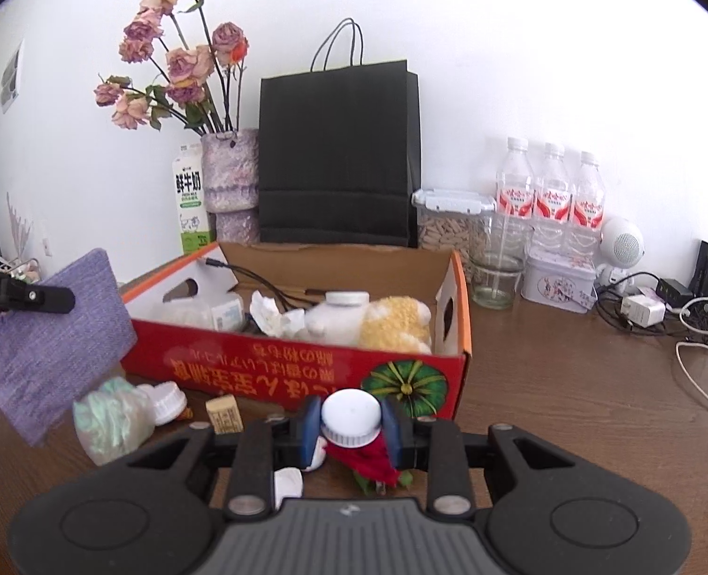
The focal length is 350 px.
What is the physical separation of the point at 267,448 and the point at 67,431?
0.295 m

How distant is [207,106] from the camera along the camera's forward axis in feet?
1.673

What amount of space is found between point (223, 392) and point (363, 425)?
0.645ft

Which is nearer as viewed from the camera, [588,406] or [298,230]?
[588,406]

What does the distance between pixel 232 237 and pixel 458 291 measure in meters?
0.462

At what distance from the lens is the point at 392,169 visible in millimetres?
479

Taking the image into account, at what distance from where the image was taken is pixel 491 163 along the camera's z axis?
0.532 meters

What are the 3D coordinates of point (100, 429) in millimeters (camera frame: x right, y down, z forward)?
(-176, 93, 178)

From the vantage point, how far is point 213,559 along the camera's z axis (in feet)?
0.120

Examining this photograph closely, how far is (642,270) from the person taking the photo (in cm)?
47.0

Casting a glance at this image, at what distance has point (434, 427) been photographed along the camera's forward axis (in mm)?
89

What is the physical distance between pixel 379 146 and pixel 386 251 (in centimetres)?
16.5

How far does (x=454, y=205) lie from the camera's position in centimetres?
46.5

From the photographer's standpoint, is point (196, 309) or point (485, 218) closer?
point (196, 309)

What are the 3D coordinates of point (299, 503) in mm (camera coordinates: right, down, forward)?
(-10, 38, 53)

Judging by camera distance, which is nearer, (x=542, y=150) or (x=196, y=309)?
(x=196, y=309)

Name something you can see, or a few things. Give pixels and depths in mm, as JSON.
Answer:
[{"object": "small white-capped bottle", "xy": [350, 415], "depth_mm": 123}, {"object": "small wooden block", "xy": [225, 413], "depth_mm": 225}, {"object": "white jar", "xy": [340, 314], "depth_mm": 309}, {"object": "red cardboard box", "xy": [303, 376], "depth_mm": 244}, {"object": "white cap", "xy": [166, 401], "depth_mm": 239}, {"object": "purple cloth", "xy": [53, 342], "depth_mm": 177}]

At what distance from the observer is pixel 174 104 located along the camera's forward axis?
58.1 cm
